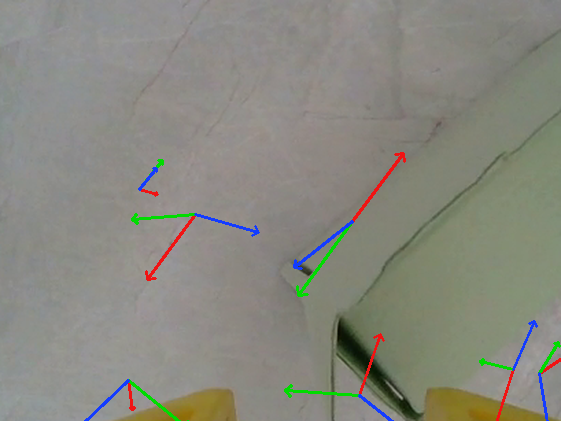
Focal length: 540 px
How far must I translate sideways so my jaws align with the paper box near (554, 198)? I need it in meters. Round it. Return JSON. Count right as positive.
{"right_m": 0.10}
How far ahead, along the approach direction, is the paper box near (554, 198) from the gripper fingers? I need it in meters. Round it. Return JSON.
{"answer_m": 0.15}
